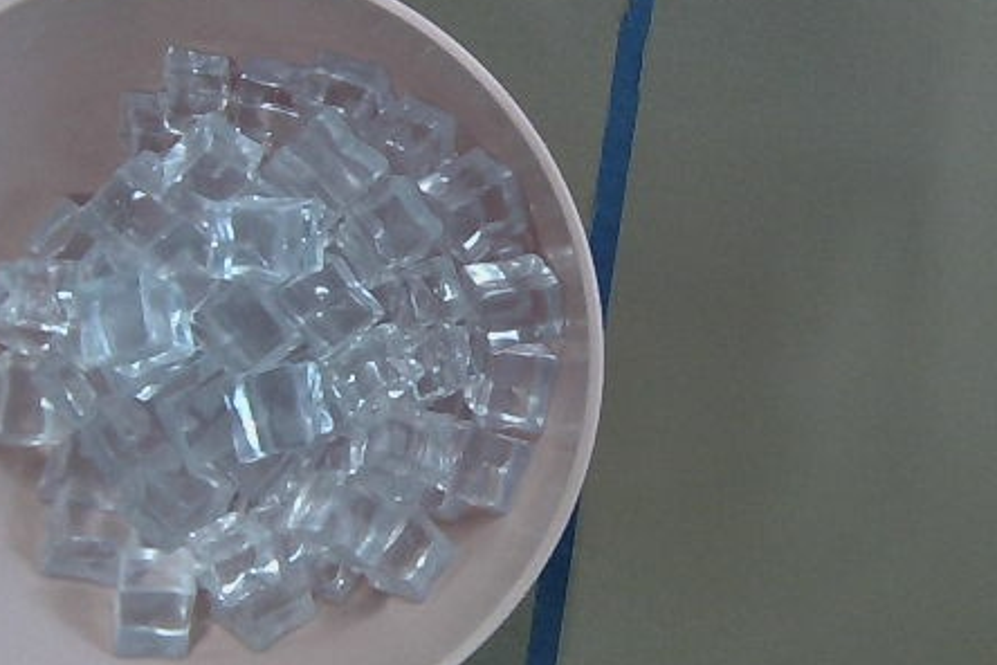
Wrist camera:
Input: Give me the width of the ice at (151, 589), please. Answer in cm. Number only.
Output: 2.2
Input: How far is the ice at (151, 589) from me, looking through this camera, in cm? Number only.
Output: 30.1
